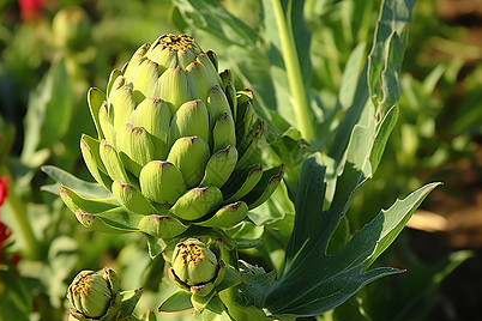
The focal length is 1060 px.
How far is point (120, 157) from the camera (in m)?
0.555
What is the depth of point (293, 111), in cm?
68.9
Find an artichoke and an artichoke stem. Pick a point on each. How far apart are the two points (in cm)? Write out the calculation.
Artichoke: pixel (173, 145), depth: about 54.7 cm
Artichoke stem: pixel (22, 222), depth: about 79.0 cm
Gap across the image: about 13.1 cm
Depth gap = 79.0 - 54.7 = 24.3 cm
Distance = sqrt(gap across the image^2 + depth gap^2) = sqrt(13.1^2 + 24.3^2) = 27.6 cm
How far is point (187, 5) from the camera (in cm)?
68.2
